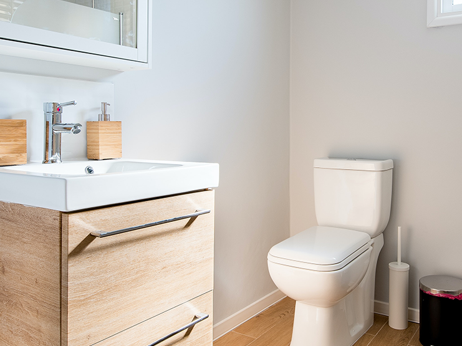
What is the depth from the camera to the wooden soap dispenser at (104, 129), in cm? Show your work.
Edges: (104, 102), (104, 159)
Real size across the line of sight ≈ 20.0 cm
Size in pixels = 159 - 102 = 57 px
Focal length ≈ 450 px
Depth = focal length × real size / size in pixels = 450 × 20.0 / 57 = 157.9 cm
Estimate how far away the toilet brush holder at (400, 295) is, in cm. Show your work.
Edges: (399, 262), (398, 329)
Real size across the line of sight ≈ 34.6 cm
Size in pixels = √((399 - 398)² + (329 - 262)²) = 67 px
Depth = focal length × real size / size in pixels = 450 × 34.6 / 67 = 232.4 cm
